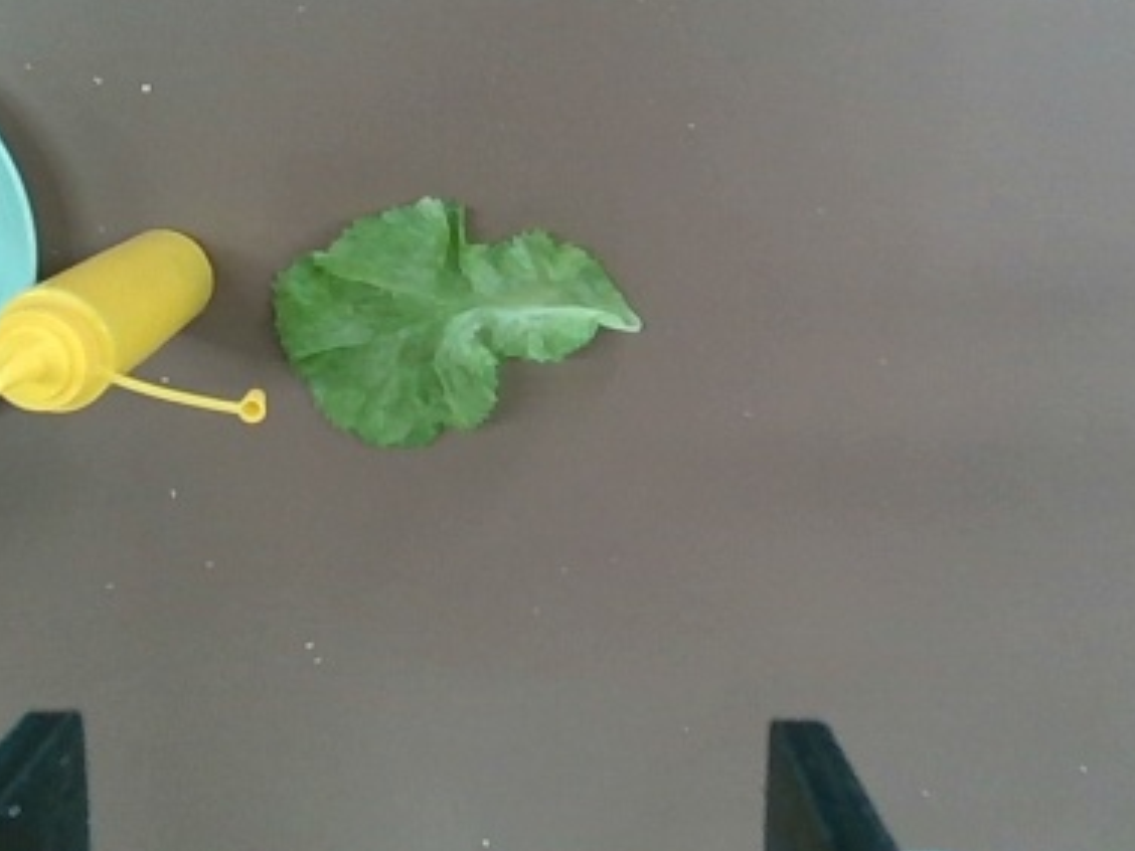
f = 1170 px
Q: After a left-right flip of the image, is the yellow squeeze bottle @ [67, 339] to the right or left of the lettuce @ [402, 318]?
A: Right
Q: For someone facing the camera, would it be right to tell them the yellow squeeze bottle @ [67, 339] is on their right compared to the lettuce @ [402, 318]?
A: Yes
